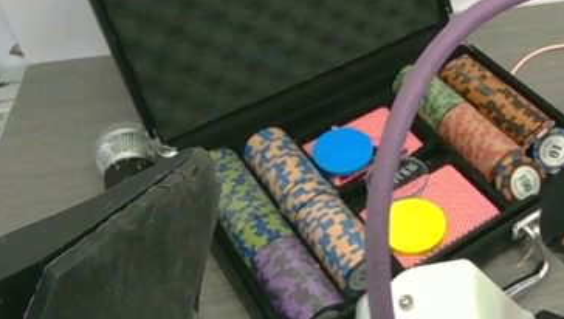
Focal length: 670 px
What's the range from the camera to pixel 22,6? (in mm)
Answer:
It's 730 mm away.
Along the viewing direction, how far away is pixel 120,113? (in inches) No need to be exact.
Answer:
27 in from the camera.
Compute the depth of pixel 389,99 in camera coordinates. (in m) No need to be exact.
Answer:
I'd estimate 0.60 m.
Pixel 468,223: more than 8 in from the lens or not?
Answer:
yep
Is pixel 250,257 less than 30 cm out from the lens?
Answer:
nope
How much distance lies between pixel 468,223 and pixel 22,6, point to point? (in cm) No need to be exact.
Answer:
Roughly 50 cm in a straight line.
